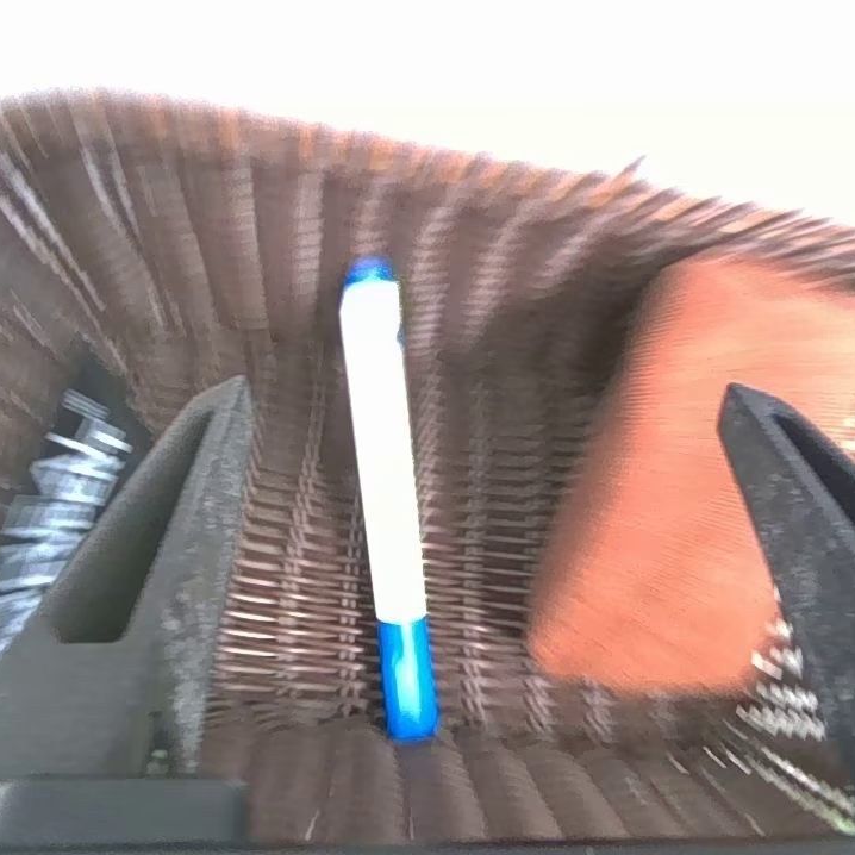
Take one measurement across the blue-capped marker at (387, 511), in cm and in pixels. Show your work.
Real span: about 16.1 cm
Edge pixels: (365, 258), (408, 740)
Span in the image = sqrt((408 - 365)^2 + (740 - 258)^2) = 484 px
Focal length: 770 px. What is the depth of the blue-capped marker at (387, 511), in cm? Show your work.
Depth = focal length * real span / span in the image = 770 * 16.1 / 484 = 25.6 cm
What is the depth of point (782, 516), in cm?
10.7
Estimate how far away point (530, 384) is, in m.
0.307
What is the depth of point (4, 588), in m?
0.222
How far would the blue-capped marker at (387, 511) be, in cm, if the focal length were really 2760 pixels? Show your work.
Depth = focal length * real span / span in the image = 2760 * 16.1 / 484 = 91.8 cm
